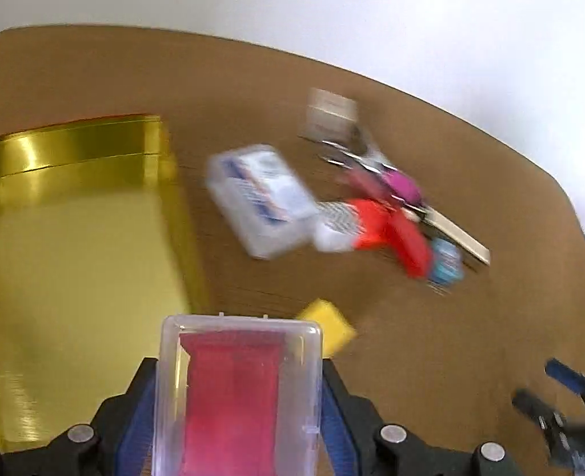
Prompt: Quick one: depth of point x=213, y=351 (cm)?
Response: 10.1 cm

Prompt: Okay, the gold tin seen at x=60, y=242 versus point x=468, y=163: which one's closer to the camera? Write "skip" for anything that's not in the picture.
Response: the gold tin seen at x=60, y=242

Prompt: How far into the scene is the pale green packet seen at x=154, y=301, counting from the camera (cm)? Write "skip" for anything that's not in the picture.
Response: skip

